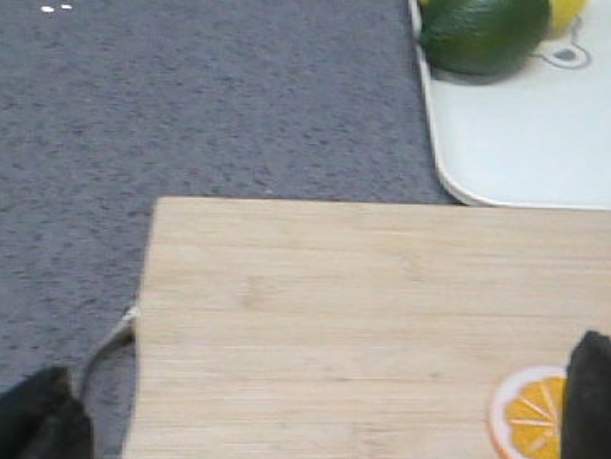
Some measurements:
depth of pixel 362,37 55.2 centimetres
So how far away from us is pixel 213,384 in this picture? 32.6 centimetres
Which is nearest the camera out of pixel 123,376 and pixel 315,185? pixel 123,376
